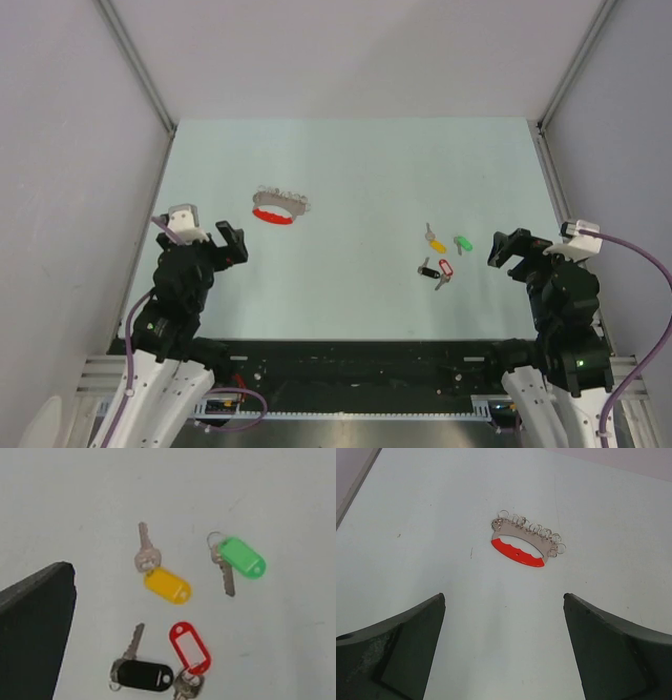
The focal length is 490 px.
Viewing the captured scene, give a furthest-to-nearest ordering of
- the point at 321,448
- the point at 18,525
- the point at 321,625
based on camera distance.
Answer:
the point at 18,525 > the point at 321,448 > the point at 321,625

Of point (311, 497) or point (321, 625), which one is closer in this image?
point (321, 625)

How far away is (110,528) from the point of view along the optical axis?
0.49 metres

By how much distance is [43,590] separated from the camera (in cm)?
12.9

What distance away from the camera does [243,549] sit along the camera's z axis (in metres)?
0.43

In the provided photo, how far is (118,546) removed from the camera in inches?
18.82

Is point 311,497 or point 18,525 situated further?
point 18,525

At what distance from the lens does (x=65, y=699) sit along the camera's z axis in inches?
17.22

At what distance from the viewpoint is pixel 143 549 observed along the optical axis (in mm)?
467

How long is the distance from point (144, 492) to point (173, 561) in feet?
0.28

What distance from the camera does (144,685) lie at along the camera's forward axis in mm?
415

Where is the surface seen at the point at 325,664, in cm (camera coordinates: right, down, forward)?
(12.0, 6.9, 37.2)

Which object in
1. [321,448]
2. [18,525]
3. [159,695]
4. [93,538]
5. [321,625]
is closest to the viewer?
[321,625]

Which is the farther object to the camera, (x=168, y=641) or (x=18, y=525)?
(x=18, y=525)

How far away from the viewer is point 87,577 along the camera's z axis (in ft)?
1.56

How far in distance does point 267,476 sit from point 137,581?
6.13 inches

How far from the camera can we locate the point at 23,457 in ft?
1.87

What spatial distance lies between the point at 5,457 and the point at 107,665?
0.29m

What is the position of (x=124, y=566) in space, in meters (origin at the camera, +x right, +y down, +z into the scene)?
(-0.039, -0.008, 0.466)

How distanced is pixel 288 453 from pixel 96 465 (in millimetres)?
205

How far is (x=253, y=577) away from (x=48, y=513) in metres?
0.23

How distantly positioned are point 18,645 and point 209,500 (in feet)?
1.20

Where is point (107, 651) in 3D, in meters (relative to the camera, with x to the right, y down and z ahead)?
(-0.051, 0.066, 0.441)
